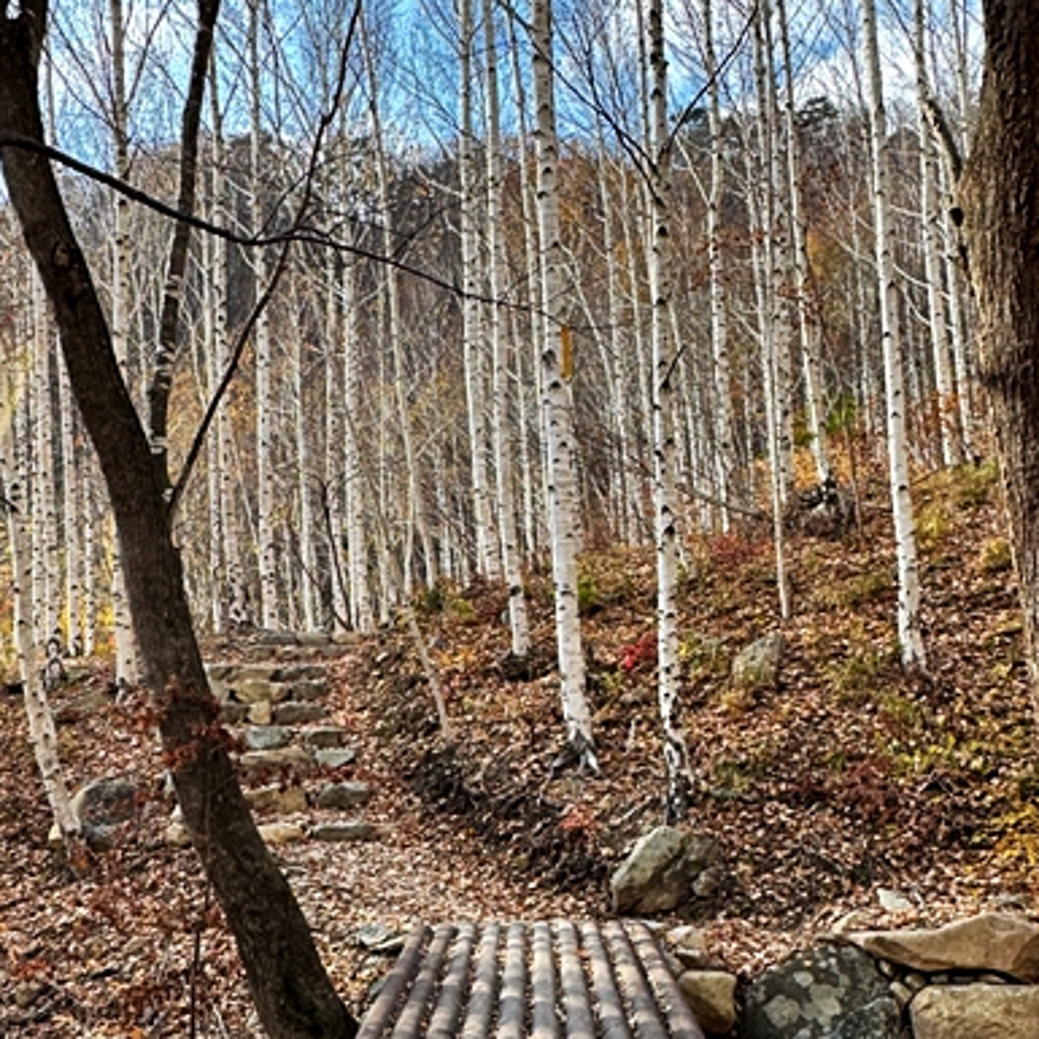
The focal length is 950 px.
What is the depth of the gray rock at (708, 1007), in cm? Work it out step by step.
Opposite edges: (710, 969), (711, 1037)
True span ≈ 32.1 cm
Span in the image = √((711 − 710)² + (1037 − 969)²) = 68 px
Depth = focal length × true span / span in the image = 950 × 32.1 / 68 = 448.5 cm
